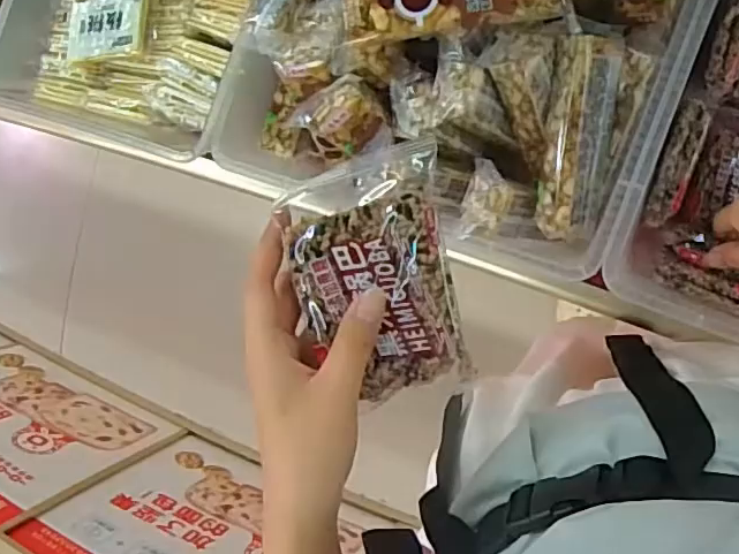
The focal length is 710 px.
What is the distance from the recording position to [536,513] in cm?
33.3

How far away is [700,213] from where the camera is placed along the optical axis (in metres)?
0.507

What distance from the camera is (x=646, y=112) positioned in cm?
42.0

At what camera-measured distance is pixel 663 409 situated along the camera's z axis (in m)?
0.363

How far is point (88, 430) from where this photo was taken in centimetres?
134.1

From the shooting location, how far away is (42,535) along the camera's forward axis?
38.60 inches

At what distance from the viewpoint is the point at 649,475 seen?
0.324 meters
